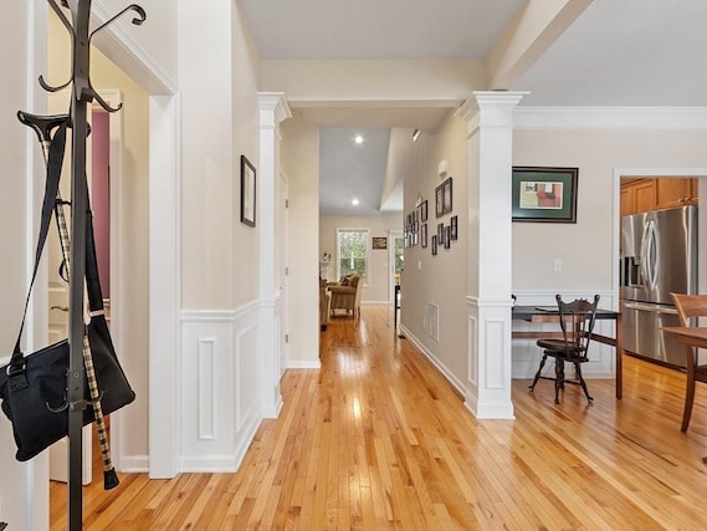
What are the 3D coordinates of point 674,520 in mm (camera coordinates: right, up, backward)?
(1413, -1124, -1782)

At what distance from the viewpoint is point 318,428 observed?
272 cm

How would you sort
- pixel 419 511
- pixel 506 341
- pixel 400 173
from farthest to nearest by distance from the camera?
pixel 400 173 > pixel 506 341 > pixel 419 511

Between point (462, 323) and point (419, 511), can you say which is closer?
point (419, 511)

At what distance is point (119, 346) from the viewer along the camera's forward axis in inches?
85.1

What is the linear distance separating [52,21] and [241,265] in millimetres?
1526

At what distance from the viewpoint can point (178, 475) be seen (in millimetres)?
2087

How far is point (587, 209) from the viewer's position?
401cm

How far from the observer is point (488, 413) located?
9.60 ft

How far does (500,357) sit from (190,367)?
84.5 inches

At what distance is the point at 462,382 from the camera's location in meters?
3.40

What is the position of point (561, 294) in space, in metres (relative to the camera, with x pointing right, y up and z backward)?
(2.07, -0.29, -4.01)

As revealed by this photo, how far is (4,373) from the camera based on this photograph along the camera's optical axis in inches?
33.7

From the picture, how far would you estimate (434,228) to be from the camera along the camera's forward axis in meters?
4.50

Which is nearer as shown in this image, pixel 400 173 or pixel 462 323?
pixel 462 323

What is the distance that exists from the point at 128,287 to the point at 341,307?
660 centimetres

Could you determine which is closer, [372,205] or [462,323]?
[462,323]

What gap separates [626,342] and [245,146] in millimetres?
4867

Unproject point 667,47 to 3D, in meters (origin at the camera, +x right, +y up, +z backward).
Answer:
(2.23, 1.55, -2.87)

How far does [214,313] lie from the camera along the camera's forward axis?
2.14m

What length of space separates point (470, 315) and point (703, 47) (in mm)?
2506

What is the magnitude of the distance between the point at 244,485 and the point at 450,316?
241 cm

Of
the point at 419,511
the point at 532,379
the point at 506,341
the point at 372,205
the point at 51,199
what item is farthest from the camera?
the point at 372,205
